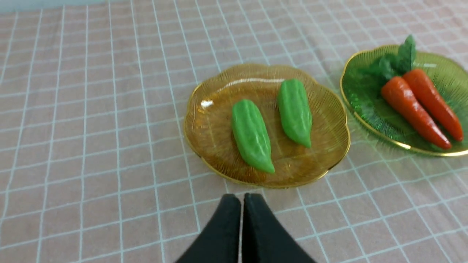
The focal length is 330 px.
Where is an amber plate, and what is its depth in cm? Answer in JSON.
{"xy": [249, 81], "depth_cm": 55.1}
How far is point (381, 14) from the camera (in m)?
0.750
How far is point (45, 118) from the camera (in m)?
0.531
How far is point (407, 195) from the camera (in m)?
0.464
